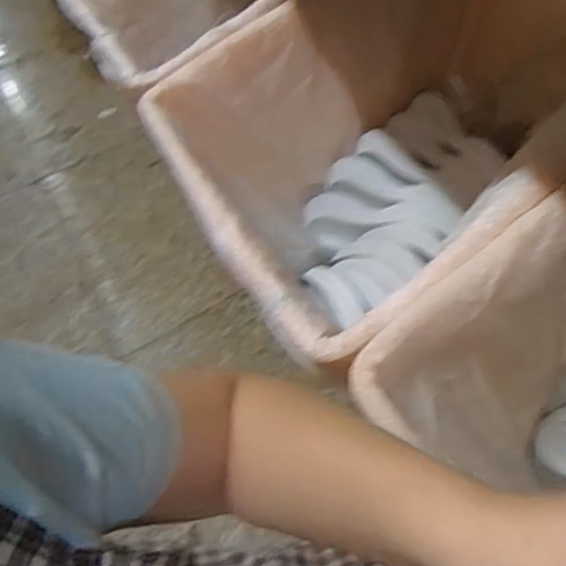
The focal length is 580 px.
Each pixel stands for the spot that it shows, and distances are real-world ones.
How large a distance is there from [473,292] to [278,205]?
48.9 centimetres

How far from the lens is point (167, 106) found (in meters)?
0.724

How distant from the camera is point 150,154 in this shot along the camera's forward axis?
1.450 metres

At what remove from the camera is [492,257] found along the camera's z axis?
1.427ft

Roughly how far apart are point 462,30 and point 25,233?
3.465 feet

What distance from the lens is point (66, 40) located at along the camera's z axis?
190.8cm

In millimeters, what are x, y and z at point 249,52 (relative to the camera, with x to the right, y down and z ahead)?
(-38, -300, 732)

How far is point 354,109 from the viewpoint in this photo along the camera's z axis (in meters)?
0.868

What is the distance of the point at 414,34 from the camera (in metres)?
0.805

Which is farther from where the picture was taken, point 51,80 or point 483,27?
point 51,80

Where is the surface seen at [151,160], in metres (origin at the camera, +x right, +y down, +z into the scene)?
(-0.298, -0.308, 1.450)

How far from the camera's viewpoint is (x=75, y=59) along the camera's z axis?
178.0cm

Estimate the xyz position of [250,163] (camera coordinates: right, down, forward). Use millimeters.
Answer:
(-39, -176, 827)

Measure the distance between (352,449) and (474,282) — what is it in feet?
0.606

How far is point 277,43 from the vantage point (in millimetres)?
741

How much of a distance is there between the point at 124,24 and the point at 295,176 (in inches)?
19.71

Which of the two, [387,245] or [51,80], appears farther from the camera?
[51,80]

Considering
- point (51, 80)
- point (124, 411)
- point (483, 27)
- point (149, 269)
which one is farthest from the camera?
point (51, 80)

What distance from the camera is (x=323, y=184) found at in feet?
2.971

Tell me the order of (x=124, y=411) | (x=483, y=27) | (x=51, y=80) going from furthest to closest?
(x=51, y=80) > (x=483, y=27) > (x=124, y=411)

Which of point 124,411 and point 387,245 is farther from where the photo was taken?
point 387,245

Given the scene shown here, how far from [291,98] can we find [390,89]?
0.167m

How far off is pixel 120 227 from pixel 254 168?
589 mm
